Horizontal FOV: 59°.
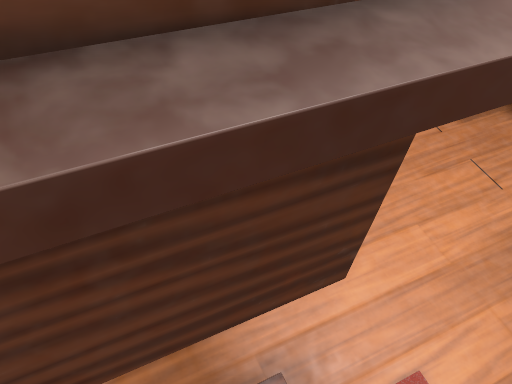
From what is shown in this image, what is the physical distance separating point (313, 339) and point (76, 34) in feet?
3.93

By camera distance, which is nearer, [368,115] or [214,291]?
[368,115]

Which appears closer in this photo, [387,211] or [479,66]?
[479,66]

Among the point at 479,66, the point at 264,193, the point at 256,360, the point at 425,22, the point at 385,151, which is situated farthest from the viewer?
the point at 256,360

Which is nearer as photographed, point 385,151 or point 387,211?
point 385,151

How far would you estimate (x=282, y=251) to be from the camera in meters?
0.68

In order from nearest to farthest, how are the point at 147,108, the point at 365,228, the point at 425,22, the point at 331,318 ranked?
the point at 147,108 → the point at 425,22 → the point at 365,228 → the point at 331,318

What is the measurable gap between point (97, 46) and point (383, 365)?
1251 millimetres

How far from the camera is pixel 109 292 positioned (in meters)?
0.54

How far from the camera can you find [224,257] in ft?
2.00

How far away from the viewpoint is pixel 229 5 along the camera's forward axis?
1.103 feet

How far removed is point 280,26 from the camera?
350mm

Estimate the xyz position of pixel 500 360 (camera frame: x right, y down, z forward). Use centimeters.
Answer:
(72.3, 49.9, 134.9)

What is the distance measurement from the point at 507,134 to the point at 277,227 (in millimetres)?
1833

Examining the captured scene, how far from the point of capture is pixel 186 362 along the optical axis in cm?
125.4

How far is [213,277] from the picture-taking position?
0.64 m

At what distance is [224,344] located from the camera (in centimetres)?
129.7

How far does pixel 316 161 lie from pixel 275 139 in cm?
5.3

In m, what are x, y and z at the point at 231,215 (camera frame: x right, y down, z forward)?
(-0.029, 0.028, 0.543)

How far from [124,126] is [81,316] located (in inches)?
14.65

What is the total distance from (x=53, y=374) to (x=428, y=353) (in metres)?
1.08

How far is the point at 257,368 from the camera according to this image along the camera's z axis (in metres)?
1.26

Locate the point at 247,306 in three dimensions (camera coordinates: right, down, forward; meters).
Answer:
(-0.014, 0.193, 0.769)
